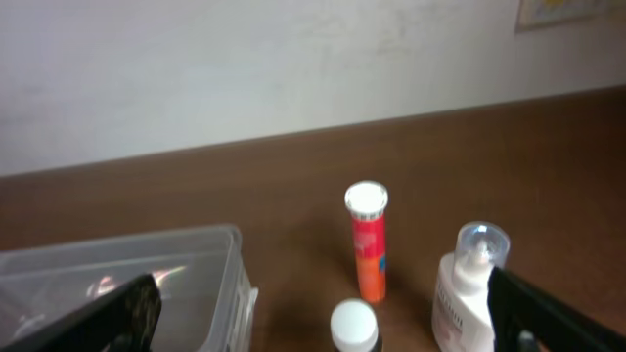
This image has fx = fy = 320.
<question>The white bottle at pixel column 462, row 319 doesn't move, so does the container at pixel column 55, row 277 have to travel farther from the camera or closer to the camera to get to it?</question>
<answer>closer</answer>
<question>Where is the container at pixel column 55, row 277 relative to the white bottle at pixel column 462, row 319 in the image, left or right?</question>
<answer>left</answer>
